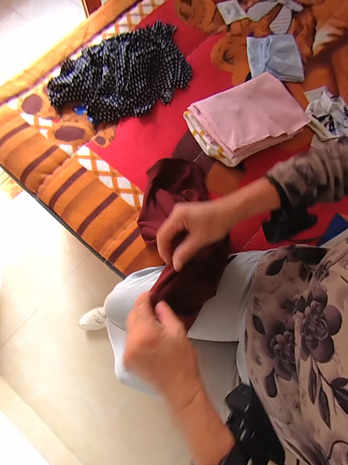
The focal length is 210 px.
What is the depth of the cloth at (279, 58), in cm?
60.1
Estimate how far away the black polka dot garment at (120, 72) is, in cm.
55.3
